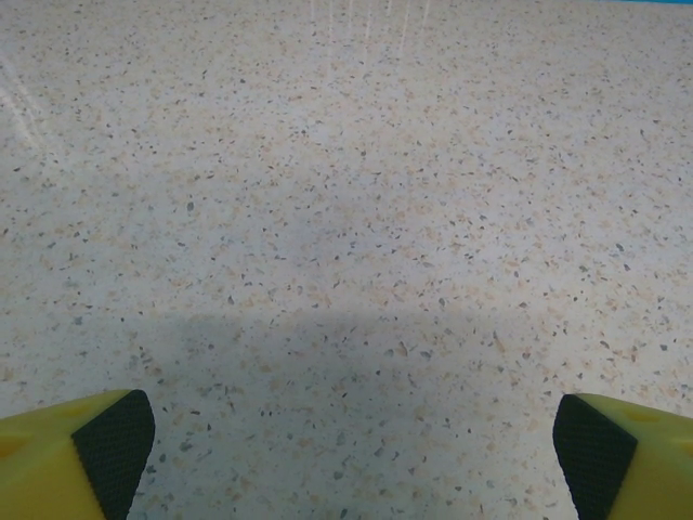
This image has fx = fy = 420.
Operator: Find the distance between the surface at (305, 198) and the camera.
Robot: Around 21.1 cm
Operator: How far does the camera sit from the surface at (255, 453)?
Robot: Around 14.6 cm
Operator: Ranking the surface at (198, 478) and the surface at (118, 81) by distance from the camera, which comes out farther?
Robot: The surface at (118, 81)
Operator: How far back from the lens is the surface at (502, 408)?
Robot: Around 15.9 cm
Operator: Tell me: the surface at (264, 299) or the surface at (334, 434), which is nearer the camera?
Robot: The surface at (334, 434)
